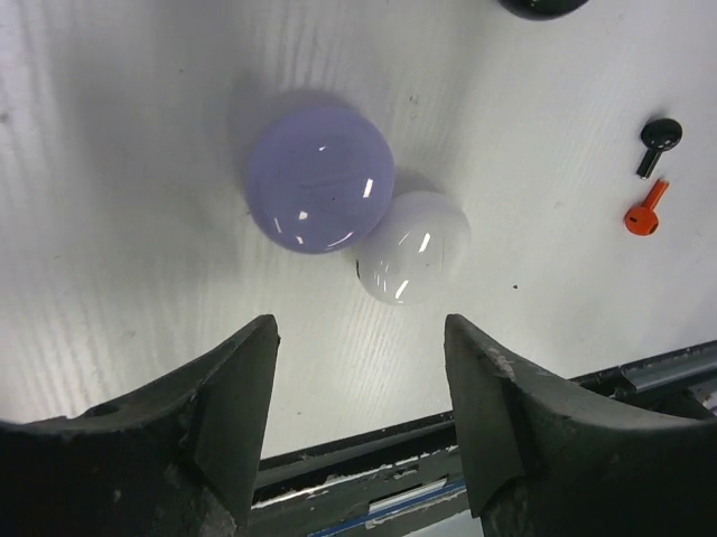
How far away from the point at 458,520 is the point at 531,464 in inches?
15.54

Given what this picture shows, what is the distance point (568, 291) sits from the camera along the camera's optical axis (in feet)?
0.87

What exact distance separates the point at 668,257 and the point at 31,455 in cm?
34.9

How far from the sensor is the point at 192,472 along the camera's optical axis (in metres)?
0.08

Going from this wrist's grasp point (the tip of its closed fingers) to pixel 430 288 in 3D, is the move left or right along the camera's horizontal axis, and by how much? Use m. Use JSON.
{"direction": "right", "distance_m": 0.029}

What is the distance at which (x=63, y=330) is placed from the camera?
14.4 centimetres

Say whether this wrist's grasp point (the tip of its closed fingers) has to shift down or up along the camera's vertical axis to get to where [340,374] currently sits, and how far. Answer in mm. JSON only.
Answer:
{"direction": "down", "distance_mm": 34}

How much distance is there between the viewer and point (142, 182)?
129mm

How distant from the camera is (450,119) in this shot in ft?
0.53

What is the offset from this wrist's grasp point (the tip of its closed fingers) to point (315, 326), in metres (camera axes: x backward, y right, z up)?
(-0.043, -0.020, -0.006)

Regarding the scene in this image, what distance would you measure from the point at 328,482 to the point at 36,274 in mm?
210

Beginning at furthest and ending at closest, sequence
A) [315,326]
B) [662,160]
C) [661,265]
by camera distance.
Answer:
[661,265], [662,160], [315,326]

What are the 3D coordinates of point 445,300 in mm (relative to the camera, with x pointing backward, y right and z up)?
(-219, 40, -16)

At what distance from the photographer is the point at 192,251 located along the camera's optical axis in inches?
5.80

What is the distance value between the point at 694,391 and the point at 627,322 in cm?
22.6

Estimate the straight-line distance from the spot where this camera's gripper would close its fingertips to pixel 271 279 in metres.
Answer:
0.04

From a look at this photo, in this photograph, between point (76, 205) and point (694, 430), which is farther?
point (76, 205)

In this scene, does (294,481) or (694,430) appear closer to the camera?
(694,430)

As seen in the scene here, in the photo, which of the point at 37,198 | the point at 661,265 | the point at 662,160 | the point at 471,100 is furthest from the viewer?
the point at 661,265

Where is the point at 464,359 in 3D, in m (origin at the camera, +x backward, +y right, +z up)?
(-0.119, 0.027, -0.025)

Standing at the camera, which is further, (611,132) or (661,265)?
(661,265)

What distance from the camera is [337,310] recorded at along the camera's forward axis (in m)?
0.19

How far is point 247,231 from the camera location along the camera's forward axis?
0.15 meters

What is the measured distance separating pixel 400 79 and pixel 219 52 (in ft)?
0.19

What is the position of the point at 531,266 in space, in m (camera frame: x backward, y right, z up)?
(-0.234, 0.089, 0.000)

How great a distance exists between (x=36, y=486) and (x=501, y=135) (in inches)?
6.87

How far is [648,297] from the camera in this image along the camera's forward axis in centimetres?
31.6
